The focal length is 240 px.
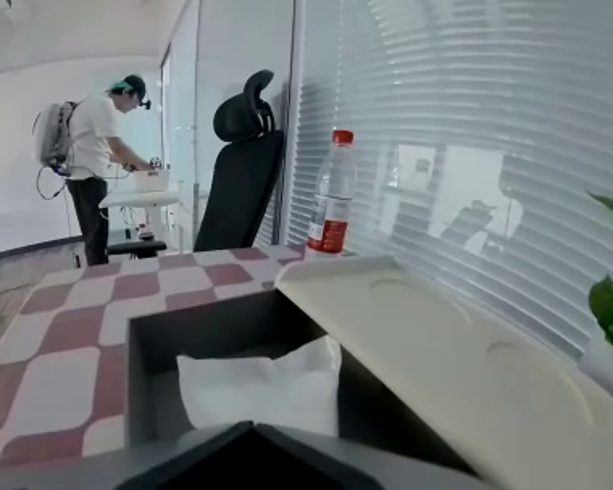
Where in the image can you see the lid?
(481, 379)

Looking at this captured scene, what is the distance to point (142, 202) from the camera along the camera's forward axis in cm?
124.2

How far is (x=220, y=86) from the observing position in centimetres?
113.5

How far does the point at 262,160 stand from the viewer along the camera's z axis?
0.609m

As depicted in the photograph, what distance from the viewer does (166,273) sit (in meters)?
0.344

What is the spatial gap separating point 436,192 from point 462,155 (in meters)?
0.079

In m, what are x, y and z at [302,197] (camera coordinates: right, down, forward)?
(-0.011, -0.142, 0.743)

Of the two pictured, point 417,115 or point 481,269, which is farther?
point 417,115

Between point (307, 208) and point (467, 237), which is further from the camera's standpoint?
point (307, 208)

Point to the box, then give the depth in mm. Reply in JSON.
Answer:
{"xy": [152, 366], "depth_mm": 146}

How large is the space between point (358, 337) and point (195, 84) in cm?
191.1

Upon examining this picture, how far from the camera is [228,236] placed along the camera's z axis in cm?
67.8

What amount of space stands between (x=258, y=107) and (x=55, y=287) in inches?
27.23

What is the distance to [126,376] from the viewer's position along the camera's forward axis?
0.280 feet

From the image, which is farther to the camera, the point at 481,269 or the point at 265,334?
the point at 481,269

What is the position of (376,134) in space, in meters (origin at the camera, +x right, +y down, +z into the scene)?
(0.155, -0.243, 0.536)

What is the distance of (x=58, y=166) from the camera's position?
1.090m

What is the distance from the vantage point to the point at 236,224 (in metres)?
0.651

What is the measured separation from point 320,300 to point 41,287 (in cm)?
41.3
